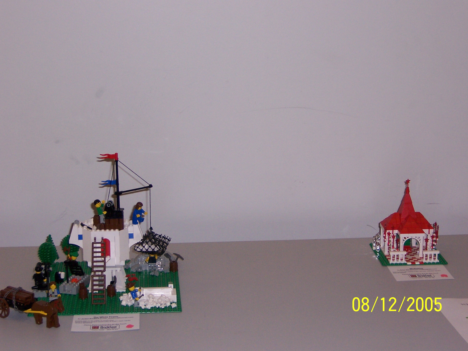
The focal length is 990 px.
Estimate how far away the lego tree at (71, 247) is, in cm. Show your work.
Opposite edges: (65, 236), (75, 259)
Real size ≈ 4.8 cm
Apparent size = sqrt((75 - 65)^2 + (259 - 236)^2) = 25 px
Distance = focal length * real size / apparent size = 990 * 4.8 / 25 = 190.1 cm
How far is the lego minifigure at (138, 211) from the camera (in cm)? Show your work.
Opposite edges: (141, 202), (133, 224)
Real size ≈ 4.1 cm
Apparent size = sqrt((141 - 133)^2 + (224 - 202)^2) = 23 px
Distance = focal length * real size / apparent size = 990 * 4.1 / 23 = 176.5 cm
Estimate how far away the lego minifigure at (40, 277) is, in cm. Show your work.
Opposite edges: (39, 262), (39, 290)
Real size ≈ 4.9 cm
Apparent size = 290 - 262 = 28 px
Distance = focal length * real size / apparent size = 990 * 4.9 / 28 = 173.2 cm
